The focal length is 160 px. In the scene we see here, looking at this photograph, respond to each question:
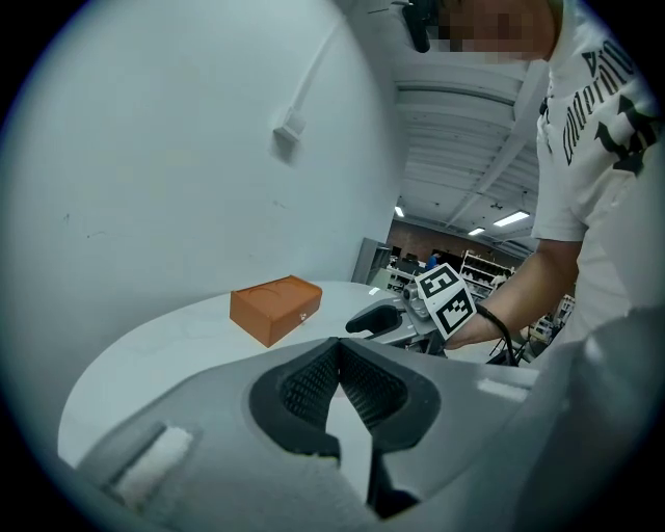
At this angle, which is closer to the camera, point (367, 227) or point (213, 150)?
point (213, 150)

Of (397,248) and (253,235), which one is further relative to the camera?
(397,248)

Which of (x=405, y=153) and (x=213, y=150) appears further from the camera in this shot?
(x=405, y=153)

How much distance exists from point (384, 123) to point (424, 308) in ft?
4.97

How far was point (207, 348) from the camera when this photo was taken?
9.87 inches

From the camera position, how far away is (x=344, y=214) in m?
0.96

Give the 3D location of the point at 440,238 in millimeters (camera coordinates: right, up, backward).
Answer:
(3400, 823, -4507)

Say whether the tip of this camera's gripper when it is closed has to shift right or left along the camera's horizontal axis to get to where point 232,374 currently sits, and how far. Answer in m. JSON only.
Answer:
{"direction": "left", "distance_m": 0.055}

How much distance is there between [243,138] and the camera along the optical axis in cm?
33.6

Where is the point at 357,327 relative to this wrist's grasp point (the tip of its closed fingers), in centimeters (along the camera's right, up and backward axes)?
(3.3, -6.2, -15.8)

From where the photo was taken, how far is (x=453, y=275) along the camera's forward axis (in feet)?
0.63

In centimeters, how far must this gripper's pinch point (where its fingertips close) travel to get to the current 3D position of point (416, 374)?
6.1

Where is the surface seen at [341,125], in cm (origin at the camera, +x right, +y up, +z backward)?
(3.1, 69.5, -63.5)

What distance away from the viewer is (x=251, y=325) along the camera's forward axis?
0.33 meters

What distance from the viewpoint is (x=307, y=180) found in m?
0.60

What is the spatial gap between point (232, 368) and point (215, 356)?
29.5 cm

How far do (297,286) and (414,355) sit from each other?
48.0cm

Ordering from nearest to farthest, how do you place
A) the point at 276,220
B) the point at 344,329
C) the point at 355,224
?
1. the point at 344,329
2. the point at 276,220
3. the point at 355,224

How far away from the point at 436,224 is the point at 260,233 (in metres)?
5.30

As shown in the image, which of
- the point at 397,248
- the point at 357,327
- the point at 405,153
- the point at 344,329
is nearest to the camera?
the point at 357,327

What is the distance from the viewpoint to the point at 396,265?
4066mm

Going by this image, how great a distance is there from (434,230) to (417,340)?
17.921 ft

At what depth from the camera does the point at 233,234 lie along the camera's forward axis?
1.401 feet

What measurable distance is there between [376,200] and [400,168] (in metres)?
0.91

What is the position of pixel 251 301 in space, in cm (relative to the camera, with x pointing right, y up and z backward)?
(-20.2, -9.3, -35.1)

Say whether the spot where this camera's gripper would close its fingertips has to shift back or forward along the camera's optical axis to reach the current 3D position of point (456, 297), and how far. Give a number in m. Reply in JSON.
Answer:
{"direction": "forward", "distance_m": 0.061}

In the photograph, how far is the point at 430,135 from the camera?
155.7cm
